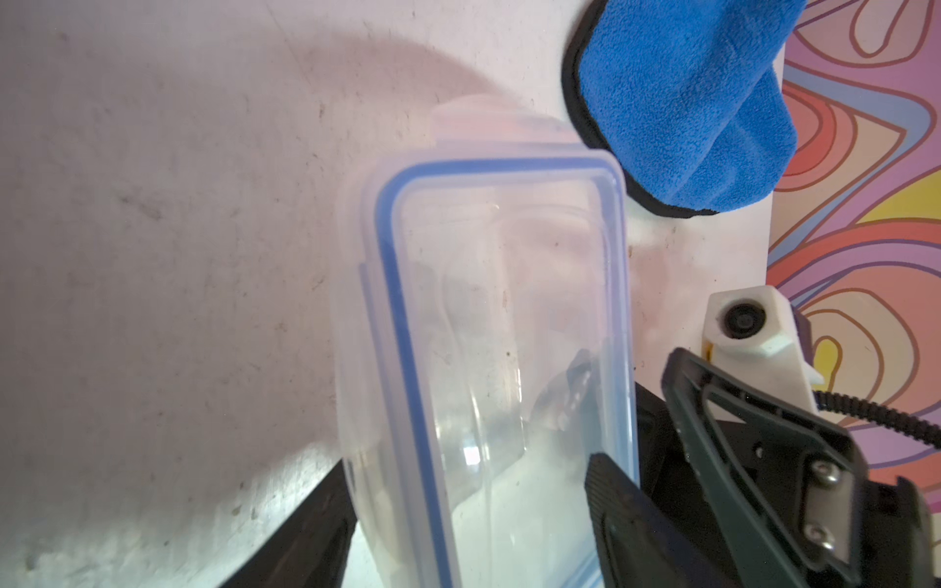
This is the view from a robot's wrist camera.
Side offset from my fingertips to the blue cloth at x=681, y=94? I need it in inches. A rough figure will do. 5 inches right.
how far forward must the claw go to be level with the blue cloth at x=681, y=94
I need it in inches. A rough figure will do. Roughly 6 inches.
According to the camera on the gripper, do we move up or down to point at the blue cloth at x=681, y=94? Up.
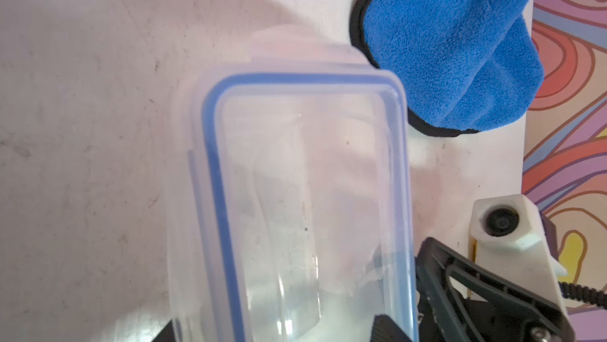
Side offset from my fingertips to the blue cloth at x=444, y=26? I need it in inches. A rough figure will do. 5 inches right.
how far forward must the claw go to be level with the blue cloth at x=444, y=26
I need it in inches. A rough figure will do. Roughly 6 inches.
According to the camera on the gripper, do we move up or down to point at the blue cloth at x=444, y=26? Up.
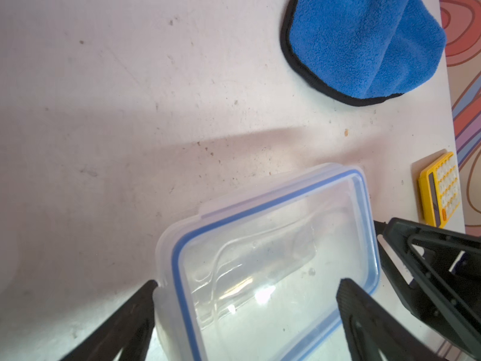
Side offset from my fingertips to the blue cloth at x=370, y=45? I need it in inches. A rough figure will do. 4 inches right.
how far forward must the claw go to be level with the blue cloth at x=370, y=45
I need it in inches. A rough figure will do. Roughly 6 inches.
According to the camera on the gripper, do we move up or down to point at the blue cloth at x=370, y=45? Up.
